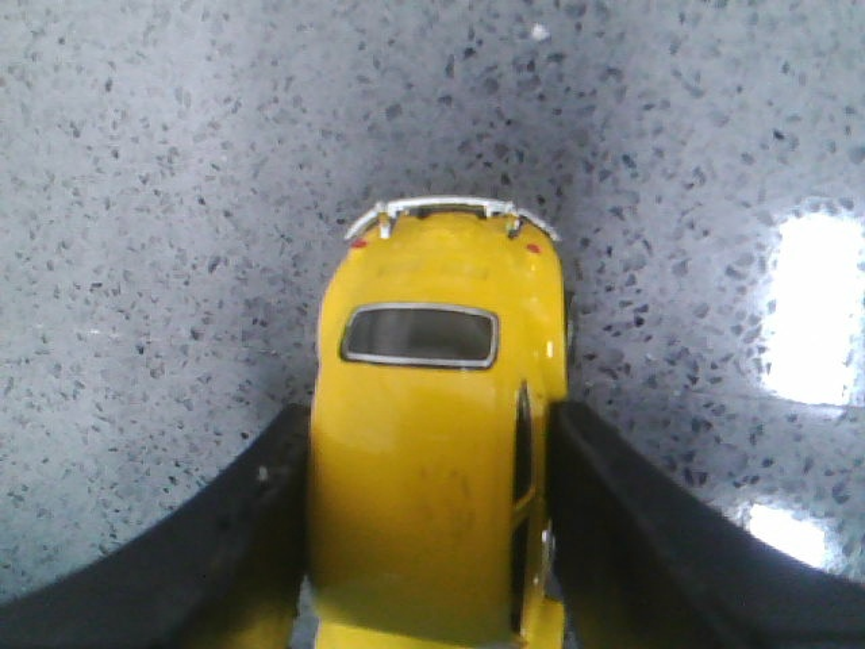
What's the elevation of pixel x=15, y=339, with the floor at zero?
0.0 centimetres

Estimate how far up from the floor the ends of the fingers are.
2.6 centimetres

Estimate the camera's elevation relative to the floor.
13.4 centimetres

